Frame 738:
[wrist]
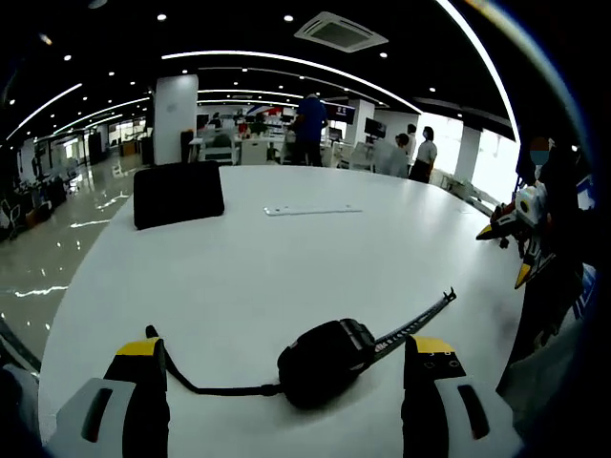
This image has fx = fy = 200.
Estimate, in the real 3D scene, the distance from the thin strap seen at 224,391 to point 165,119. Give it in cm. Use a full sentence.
Taking depth into account, the thin strap seen at 224,391 and point 165,119 are 565.3 cm apart.

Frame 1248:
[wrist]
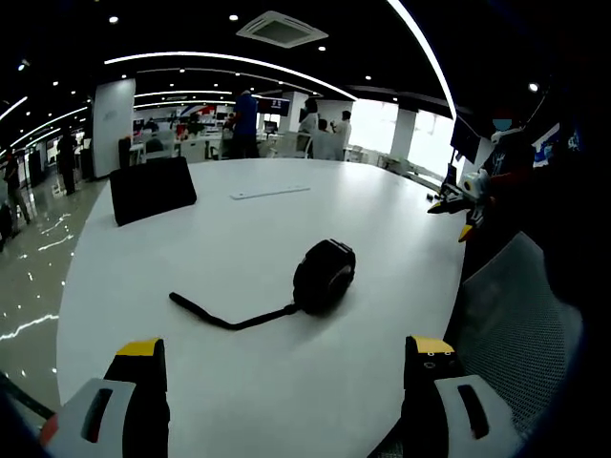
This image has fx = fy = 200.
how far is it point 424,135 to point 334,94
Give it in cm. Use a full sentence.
Point 334,94 lies at a distance from point 424,135 of about 295.1 cm.

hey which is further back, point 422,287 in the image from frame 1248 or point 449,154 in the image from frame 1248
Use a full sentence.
Out of point 422,287 in the image from frame 1248 and point 449,154 in the image from frame 1248, the one further from the camera is point 449,154 in the image from frame 1248.

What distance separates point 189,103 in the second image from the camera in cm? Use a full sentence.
From the lens, point 189,103 in the second image is about 454.2 cm away.

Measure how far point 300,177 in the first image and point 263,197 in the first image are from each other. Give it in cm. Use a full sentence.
Taking depth into account, point 300,177 in the first image and point 263,197 in the first image are 32.0 cm apart.

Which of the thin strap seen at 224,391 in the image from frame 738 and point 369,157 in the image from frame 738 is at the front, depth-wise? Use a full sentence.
For the thin strap seen at 224,391 in the image from frame 738 versus point 369,157 in the image from frame 738, closer to the camera is the thin strap seen at 224,391 in the image from frame 738.

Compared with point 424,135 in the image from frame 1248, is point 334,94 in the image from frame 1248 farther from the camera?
Yes

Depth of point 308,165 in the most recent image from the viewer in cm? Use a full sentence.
Seen from the camera, point 308,165 in the most recent image lies at a depth of 116.6 cm.

